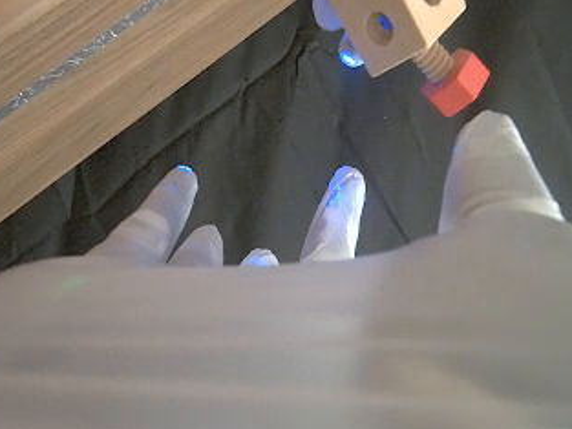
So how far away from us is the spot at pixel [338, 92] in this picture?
Roughly 26.3 in from the viewpoint.

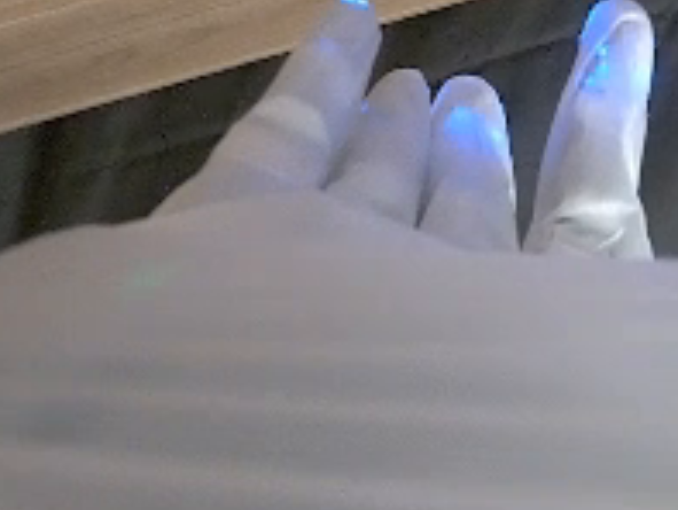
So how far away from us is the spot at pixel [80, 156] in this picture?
Roughly 27.8 in from the viewpoint.

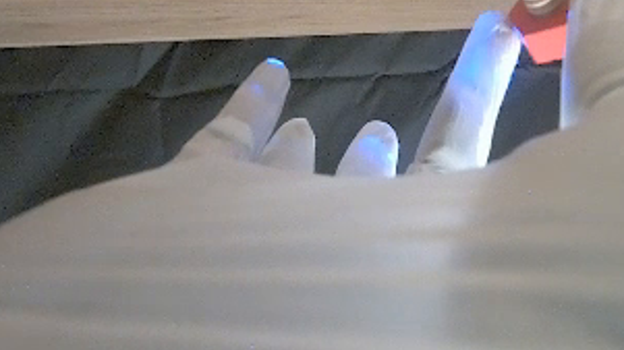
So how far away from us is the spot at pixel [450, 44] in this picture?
Roughly 24.3 in from the viewpoint.

